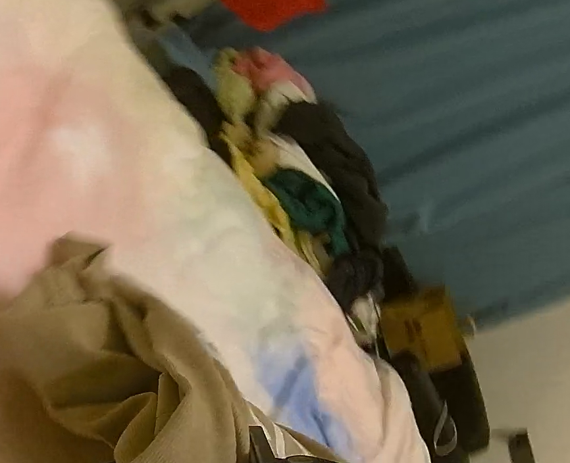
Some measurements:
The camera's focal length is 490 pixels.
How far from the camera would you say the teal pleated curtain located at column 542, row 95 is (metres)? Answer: 1.473 metres
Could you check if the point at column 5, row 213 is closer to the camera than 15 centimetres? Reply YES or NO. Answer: NO
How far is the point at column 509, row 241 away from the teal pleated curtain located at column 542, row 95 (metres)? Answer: 0.602 metres
